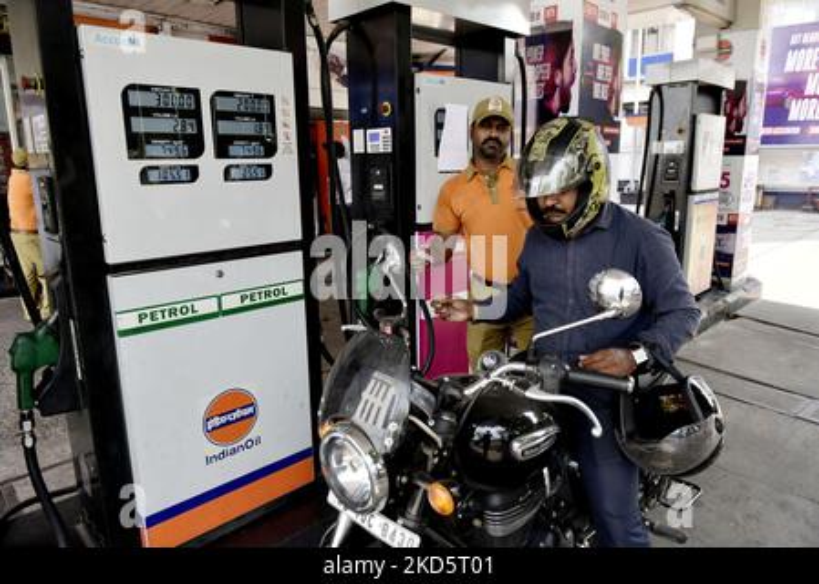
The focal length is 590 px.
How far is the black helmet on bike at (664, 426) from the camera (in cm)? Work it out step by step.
Endpoints: (617, 426), (725, 426)
Real size ≈ 29.0 cm
Size in the image = 725 - 617 = 108 px
Distance from the camera = focal length × real size / size in the image = 590 × 29.0 / 108 = 158.4 cm
